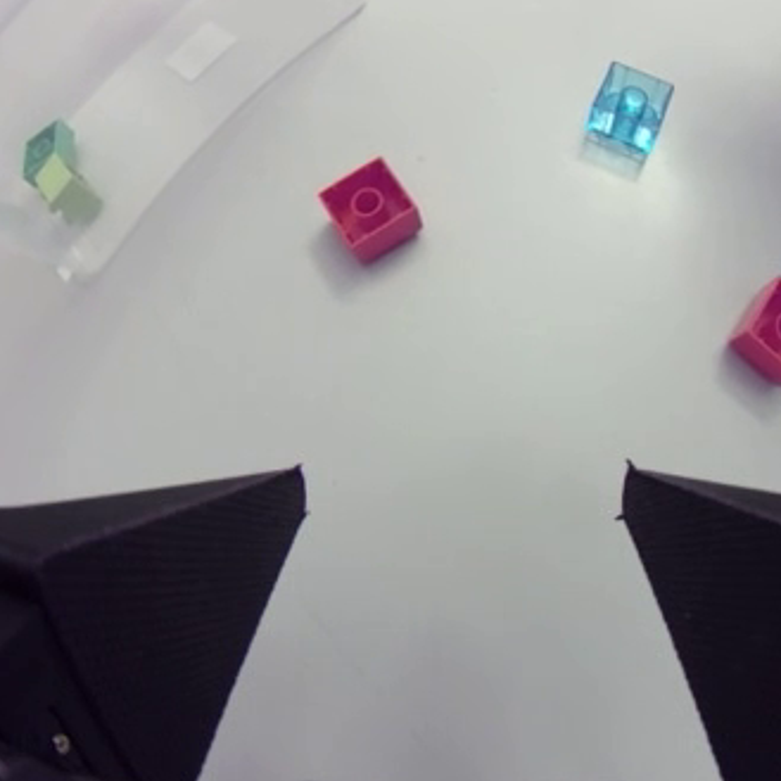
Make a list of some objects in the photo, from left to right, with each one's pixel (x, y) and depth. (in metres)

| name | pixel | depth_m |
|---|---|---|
| teal toy block | [58, 138] | 0.237 |
| light green toy block | [65, 191] | 0.219 |
| red toy block | [369, 207] | 0.220 |
| translucent blue toy block | [627, 112] | 0.216 |

